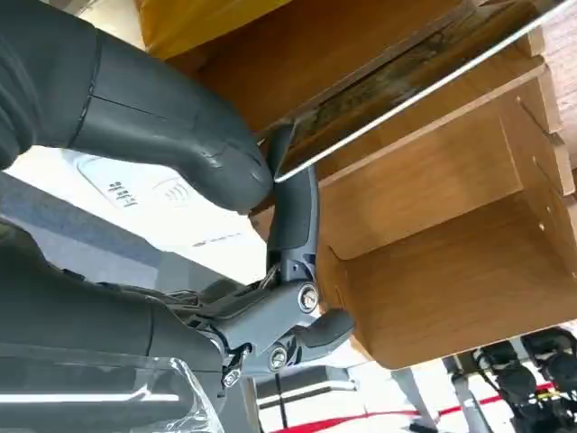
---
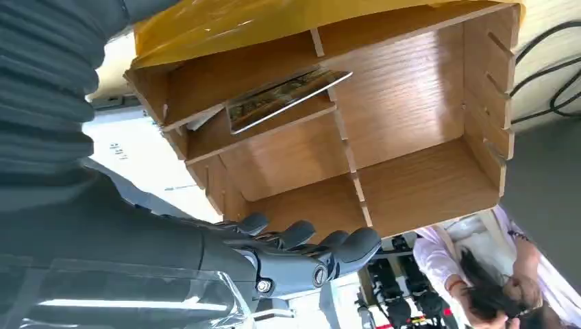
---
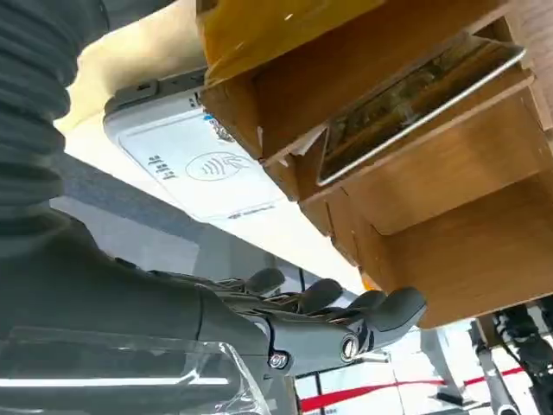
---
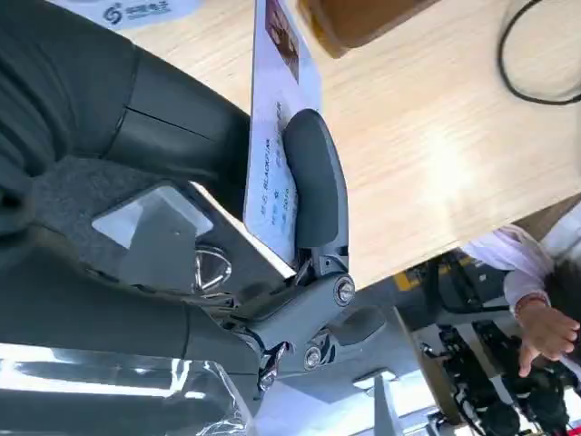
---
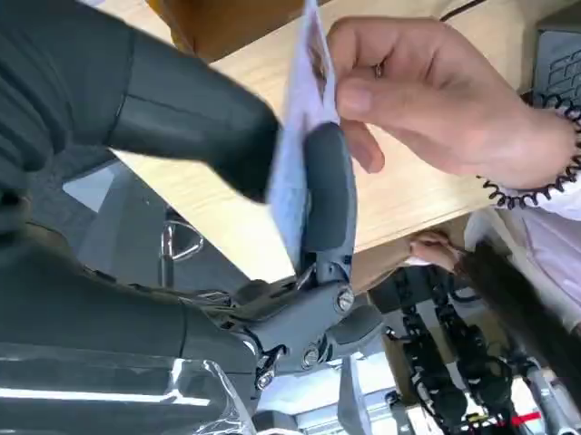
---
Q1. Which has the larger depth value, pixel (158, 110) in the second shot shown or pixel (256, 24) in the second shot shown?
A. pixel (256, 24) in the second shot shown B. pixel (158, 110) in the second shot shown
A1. B

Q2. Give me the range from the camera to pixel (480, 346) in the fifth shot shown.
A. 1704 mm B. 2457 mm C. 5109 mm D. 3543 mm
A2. A

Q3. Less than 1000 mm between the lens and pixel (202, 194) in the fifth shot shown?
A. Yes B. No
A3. A

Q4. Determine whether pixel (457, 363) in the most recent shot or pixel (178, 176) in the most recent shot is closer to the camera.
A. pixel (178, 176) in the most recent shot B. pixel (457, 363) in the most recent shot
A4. A

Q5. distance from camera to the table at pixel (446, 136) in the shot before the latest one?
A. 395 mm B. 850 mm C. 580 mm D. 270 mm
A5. A

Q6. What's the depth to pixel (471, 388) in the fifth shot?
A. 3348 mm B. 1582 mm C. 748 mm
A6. B

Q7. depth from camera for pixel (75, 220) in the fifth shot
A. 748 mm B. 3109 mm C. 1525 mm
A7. C

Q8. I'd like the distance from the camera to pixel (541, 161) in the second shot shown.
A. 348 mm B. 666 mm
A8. A

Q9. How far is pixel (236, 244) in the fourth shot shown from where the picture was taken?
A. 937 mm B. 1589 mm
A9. B

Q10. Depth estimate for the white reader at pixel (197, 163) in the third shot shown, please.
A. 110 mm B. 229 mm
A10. B

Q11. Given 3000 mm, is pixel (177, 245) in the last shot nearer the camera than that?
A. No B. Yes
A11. B

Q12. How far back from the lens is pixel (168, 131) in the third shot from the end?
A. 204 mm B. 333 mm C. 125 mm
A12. A

